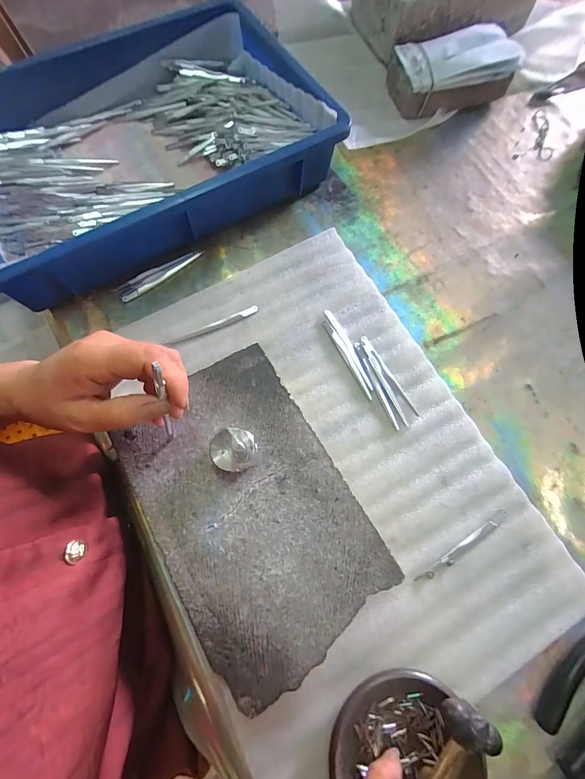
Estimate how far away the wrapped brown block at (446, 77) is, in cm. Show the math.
Edge pixels: (387, 88), (524, 52)
True span parallel to the image plane ~ 20.1 cm
Apparent span = sqrt((524 - 387)**2 + (88 - 52)**2) = 142 px
Focal length ~ 330 px
Depth = focal length * true span / apparent span = 330 * 20.1 / 142 = 46.7 cm
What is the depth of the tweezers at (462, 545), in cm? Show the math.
Edge pixels: (418, 581), (505, 513)
True span parallel to the image plane ~ 10.2 cm
Apparent span = sqrt((505 - 418)**2 + (581 - 513)**2) = 110 px
Depth = focal length * true span / apparent span = 330 * 10.2 / 110 = 30.6 cm
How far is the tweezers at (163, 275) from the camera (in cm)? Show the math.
Edge pixels: (120, 299), (201, 252)
True span parallel to the image plane ~ 11.2 cm
Apparent span = sqrt((201 - 120)**2 + (299 - 252)**2) = 94 px
Depth = focal length * true span / apparent span = 330 * 11.2 / 94 = 39.3 cm
